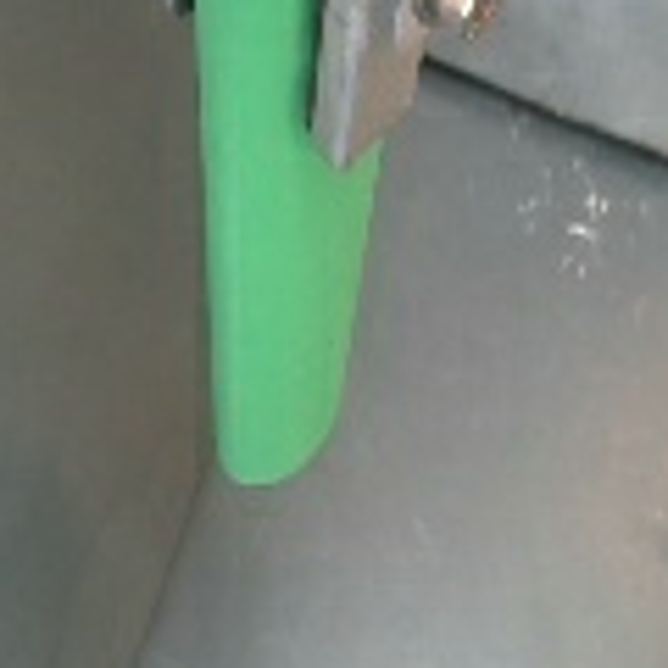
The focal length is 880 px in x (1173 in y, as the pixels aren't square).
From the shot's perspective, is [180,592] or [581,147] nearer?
[180,592]

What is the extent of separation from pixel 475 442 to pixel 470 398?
1.5 centimetres

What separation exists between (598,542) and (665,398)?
0.206 ft

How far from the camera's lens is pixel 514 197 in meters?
0.435

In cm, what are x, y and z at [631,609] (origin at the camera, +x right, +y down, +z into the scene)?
(11.8, 8.2, 37.6)

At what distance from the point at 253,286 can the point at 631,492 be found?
25.5 centimetres

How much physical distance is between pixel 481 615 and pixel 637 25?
0.222 metres

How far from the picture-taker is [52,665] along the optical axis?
1.008 feet

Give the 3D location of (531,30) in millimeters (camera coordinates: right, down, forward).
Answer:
(97, -113, 437)

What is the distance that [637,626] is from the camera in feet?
1.228

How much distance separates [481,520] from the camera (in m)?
0.380

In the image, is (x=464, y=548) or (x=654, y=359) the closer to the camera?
(x=464, y=548)

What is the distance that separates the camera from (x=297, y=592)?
361mm

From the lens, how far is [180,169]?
354mm

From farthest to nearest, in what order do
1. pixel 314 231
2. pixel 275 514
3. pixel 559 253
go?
pixel 559 253 → pixel 275 514 → pixel 314 231

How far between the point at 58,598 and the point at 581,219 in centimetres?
27.5

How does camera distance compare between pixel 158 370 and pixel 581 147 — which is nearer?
pixel 158 370

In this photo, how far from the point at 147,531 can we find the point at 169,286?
0.072 metres

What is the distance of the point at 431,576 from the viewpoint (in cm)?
37.0

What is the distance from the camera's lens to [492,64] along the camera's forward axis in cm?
44.4

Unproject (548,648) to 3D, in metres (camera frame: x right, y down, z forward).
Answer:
(0.083, 0.092, 0.367)

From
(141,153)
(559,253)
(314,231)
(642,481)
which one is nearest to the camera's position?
(314,231)

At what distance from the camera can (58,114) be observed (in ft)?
1.010
